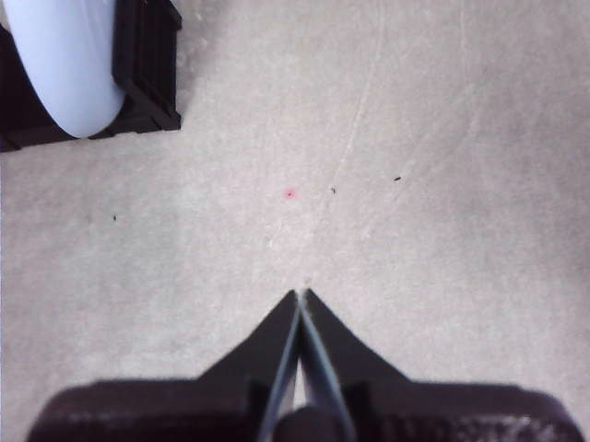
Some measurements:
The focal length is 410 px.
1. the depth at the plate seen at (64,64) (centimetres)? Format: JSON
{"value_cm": 25.9}
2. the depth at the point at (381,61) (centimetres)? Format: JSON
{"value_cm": 36.8}
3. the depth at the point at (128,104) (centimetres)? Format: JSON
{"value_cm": 36.4}
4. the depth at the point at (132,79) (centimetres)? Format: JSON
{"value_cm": 31.3}
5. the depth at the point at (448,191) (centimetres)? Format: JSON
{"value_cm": 33.4}
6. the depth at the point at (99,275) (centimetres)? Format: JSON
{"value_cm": 36.8}
